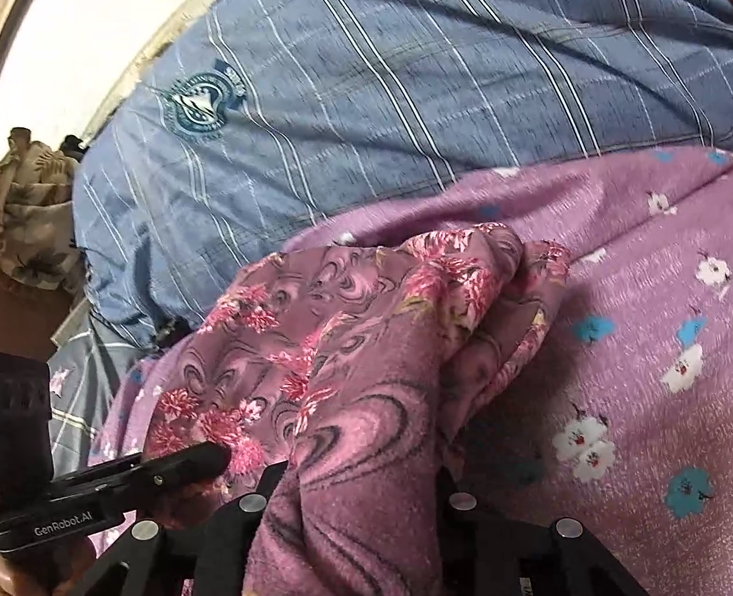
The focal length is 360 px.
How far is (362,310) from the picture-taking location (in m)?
0.19

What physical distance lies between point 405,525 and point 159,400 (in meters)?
0.18

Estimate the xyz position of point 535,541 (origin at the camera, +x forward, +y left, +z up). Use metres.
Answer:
(0.064, -0.041, -0.056)

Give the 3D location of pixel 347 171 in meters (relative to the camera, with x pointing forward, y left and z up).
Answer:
(0.375, 0.020, 0.137)

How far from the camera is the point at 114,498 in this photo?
112 millimetres

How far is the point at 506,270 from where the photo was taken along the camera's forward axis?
0.501 feet

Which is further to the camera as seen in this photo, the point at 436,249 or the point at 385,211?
the point at 385,211

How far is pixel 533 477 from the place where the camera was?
0.14 meters

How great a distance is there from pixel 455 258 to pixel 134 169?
1.871ft

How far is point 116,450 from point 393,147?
502 millimetres

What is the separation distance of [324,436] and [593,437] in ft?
0.42

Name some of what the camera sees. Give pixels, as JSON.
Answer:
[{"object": "brown patterned cloth", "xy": [27, 214]}, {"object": "sheet", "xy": [666, 406]}]

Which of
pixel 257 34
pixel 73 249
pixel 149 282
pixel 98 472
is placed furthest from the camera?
pixel 73 249

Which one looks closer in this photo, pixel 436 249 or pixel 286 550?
pixel 286 550

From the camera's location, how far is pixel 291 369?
0.19 meters

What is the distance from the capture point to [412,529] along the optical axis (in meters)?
0.06

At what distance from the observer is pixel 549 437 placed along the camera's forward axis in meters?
0.15

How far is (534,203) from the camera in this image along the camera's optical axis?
9.17 inches
